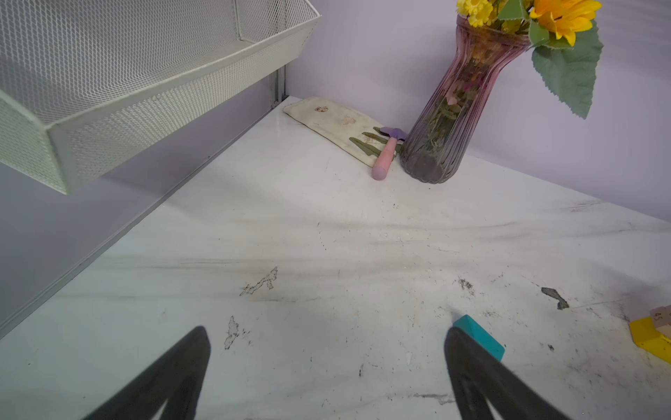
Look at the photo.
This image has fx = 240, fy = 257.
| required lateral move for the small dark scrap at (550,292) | right |
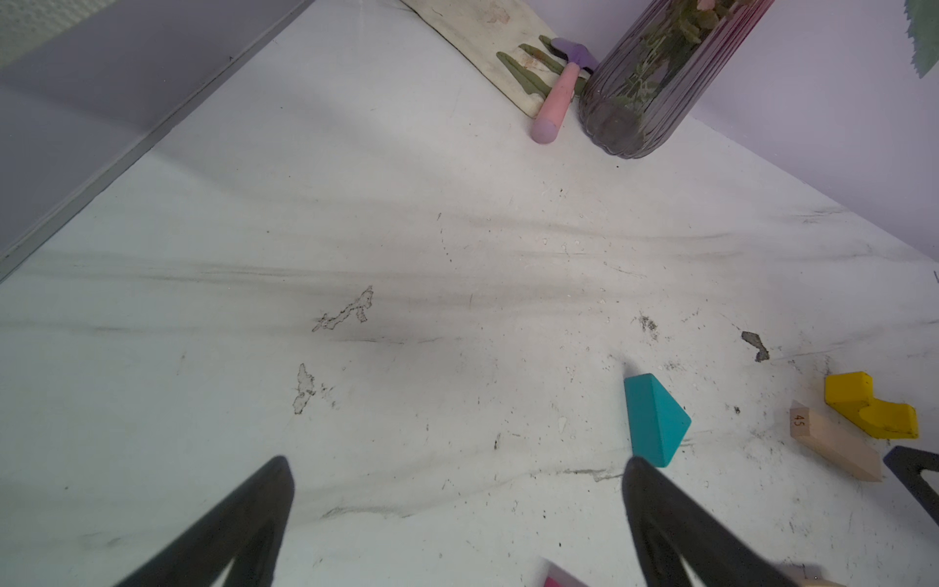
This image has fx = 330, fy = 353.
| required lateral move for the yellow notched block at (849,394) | right |
